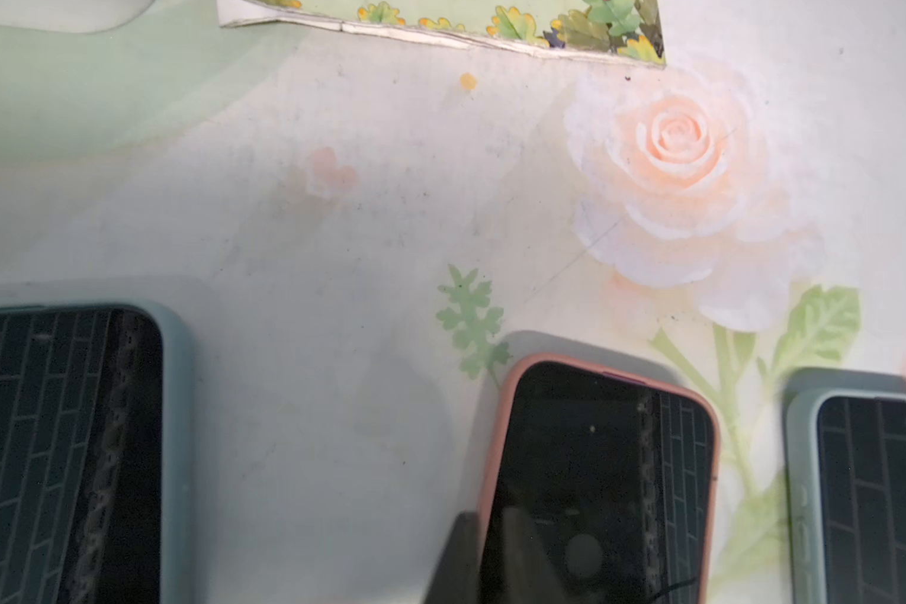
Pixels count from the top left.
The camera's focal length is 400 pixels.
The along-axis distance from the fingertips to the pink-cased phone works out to 4cm.
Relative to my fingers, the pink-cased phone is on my right.
